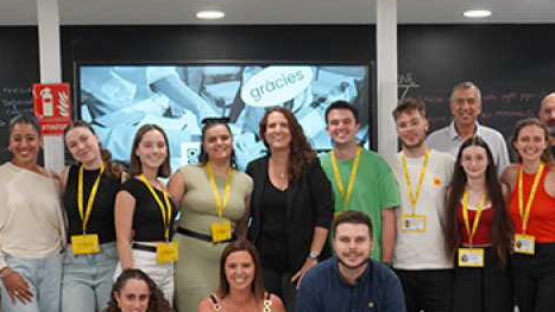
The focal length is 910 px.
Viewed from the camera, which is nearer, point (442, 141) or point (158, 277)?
point (158, 277)

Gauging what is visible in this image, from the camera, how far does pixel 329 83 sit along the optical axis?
7.68 metres

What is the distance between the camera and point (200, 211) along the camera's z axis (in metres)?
4.33

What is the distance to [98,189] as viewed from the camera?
4.24m

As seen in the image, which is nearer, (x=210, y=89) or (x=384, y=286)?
(x=384, y=286)

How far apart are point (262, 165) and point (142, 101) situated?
10.9 feet

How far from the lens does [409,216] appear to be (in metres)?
4.55

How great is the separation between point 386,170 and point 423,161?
206mm

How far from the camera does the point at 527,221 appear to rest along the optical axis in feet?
14.4

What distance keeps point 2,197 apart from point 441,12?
4192 mm

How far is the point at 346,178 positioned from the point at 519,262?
0.95 meters

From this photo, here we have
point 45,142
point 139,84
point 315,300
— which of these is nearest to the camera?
point 315,300

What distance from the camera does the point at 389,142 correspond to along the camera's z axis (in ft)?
17.4

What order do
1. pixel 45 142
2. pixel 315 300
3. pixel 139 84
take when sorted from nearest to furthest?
pixel 315 300 < pixel 45 142 < pixel 139 84

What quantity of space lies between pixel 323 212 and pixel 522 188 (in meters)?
0.98

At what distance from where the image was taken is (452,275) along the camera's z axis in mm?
4500

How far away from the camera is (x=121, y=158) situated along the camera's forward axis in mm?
7640

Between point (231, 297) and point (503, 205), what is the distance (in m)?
1.42

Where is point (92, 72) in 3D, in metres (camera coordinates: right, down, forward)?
(-1.52, -0.67, 7.66)

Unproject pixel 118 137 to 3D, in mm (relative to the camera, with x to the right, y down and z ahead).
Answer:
(-1295, -149, 7557)

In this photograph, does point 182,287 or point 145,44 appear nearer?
point 182,287

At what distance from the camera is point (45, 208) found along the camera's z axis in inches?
165

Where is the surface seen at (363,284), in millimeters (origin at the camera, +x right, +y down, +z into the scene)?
(368, 552, 3890)
